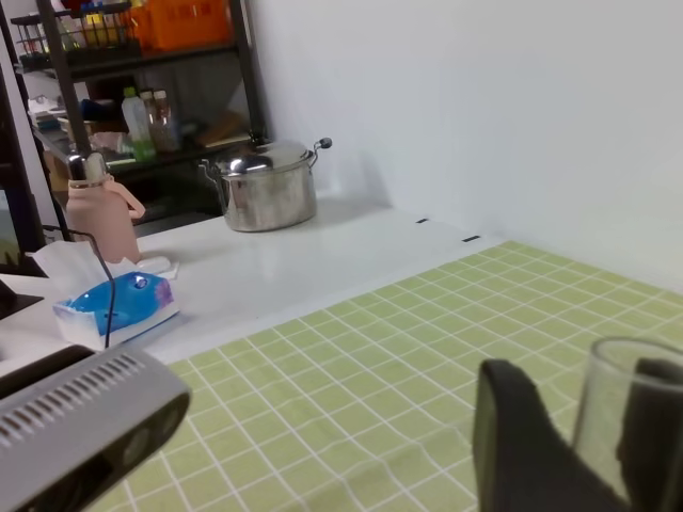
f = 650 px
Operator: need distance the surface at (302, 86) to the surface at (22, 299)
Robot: 860 millimeters
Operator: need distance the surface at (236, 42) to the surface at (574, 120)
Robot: 1214 millimeters
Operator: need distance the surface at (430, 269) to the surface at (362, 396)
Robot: 368 millimeters
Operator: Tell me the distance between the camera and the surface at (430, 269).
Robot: 1000 millimeters
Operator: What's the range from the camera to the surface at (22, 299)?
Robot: 1107 millimeters
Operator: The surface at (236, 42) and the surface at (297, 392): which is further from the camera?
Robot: The surface at (236, 42)
